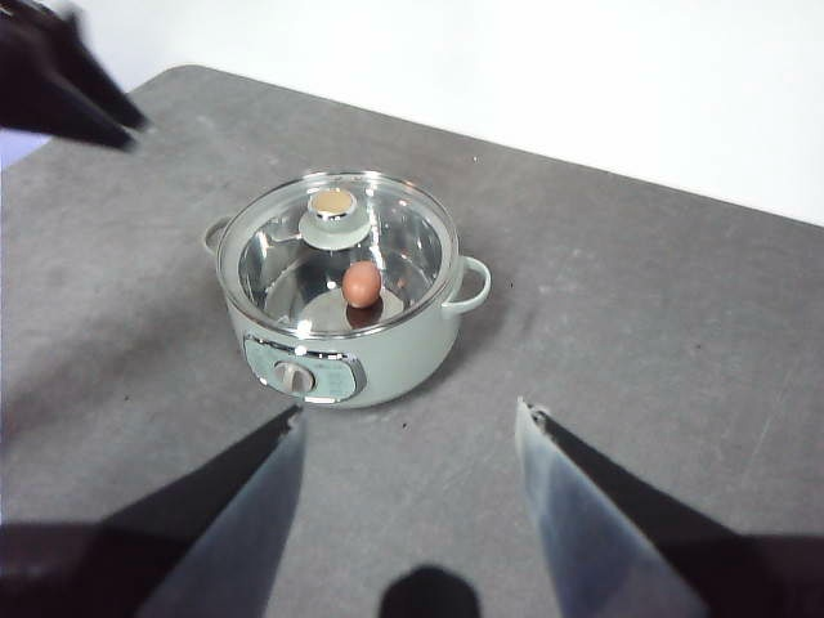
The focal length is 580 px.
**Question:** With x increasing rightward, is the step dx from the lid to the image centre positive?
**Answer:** yes

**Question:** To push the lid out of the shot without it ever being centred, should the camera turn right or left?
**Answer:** right

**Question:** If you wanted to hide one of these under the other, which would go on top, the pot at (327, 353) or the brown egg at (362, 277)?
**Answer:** the pot

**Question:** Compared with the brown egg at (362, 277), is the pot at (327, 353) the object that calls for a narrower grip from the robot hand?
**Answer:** no

